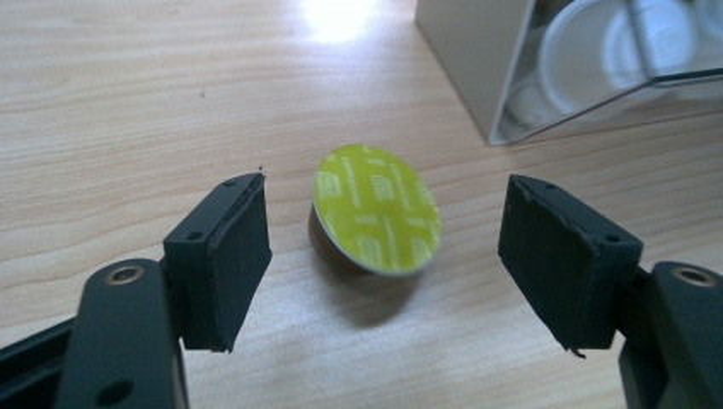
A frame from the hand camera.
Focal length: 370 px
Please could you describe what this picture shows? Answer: A small round container with a patterned lime-green top sits on a light wood-grain surface between two black gripper jaws, with a box holding white round items at the upper right.
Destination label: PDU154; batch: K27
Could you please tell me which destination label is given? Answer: PDU154
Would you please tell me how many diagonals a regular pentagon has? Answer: A regular pentagon has five diagonals.
How far away does the green-lidded capsule near (377, 210) sit from the point where this was shot? Answer: 12.5 centimetres
What's the depth of the surface at (701, 166) in this frame? Answer: 20.5 centimetres
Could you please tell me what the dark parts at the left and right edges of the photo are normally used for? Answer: They are normally used to grip and hold objects.
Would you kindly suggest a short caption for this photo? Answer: Green-topped round container between gripper jaws
